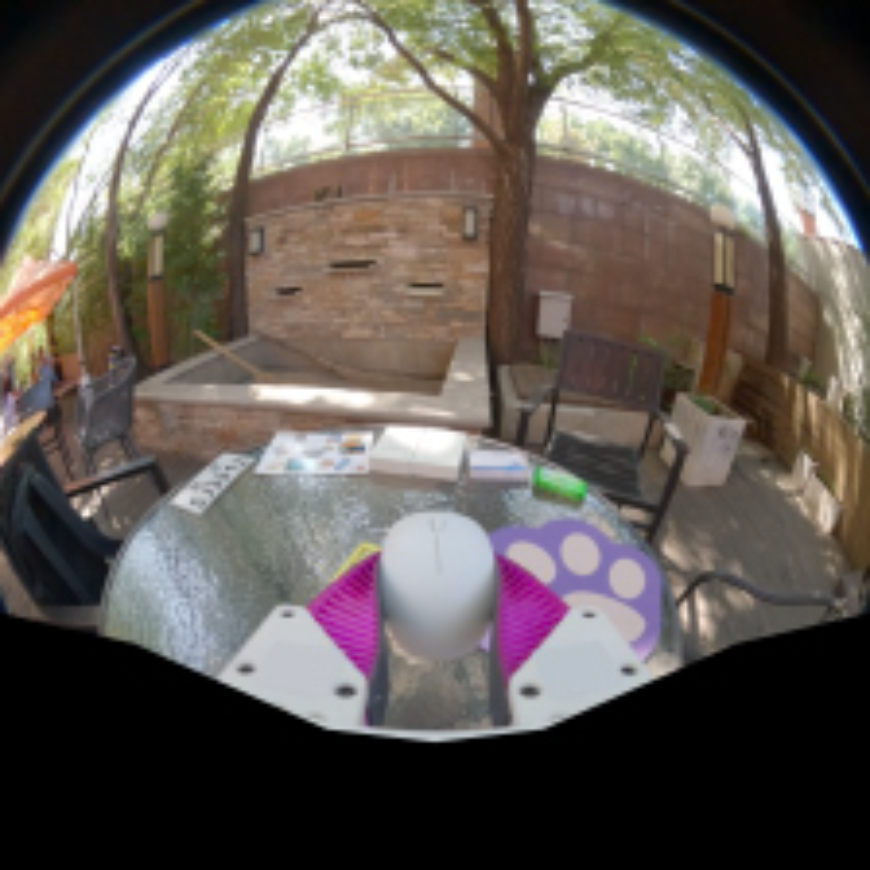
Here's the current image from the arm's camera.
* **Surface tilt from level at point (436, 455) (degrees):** 4°
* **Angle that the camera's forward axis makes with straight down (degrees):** 63°
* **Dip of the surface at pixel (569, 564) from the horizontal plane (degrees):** 0°
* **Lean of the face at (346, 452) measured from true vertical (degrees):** 89°
